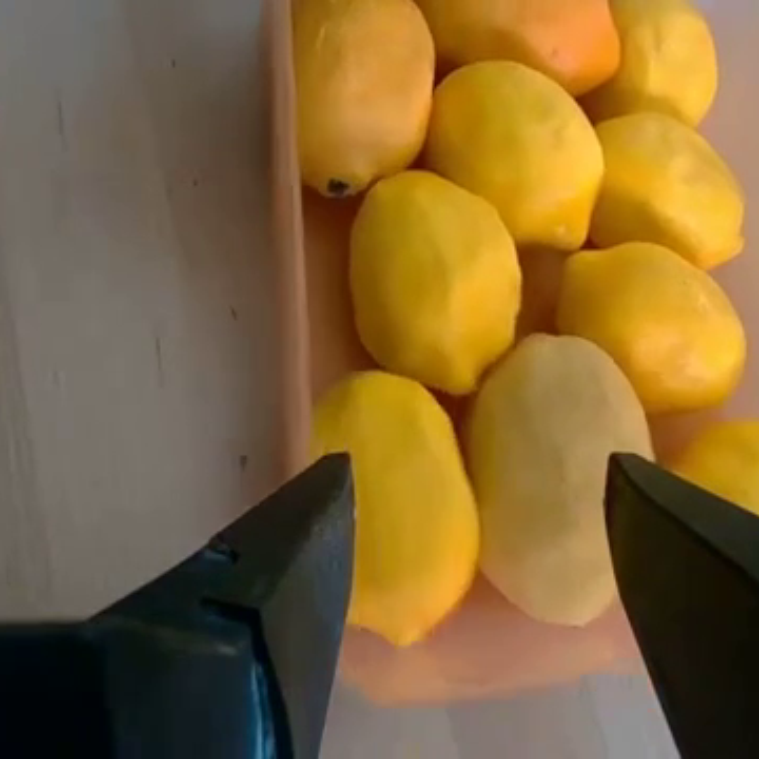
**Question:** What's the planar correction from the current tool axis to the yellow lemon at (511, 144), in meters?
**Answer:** right 0.020 m; up 0.049 m

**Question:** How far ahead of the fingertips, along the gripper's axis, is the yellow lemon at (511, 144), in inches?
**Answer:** 5.0 in

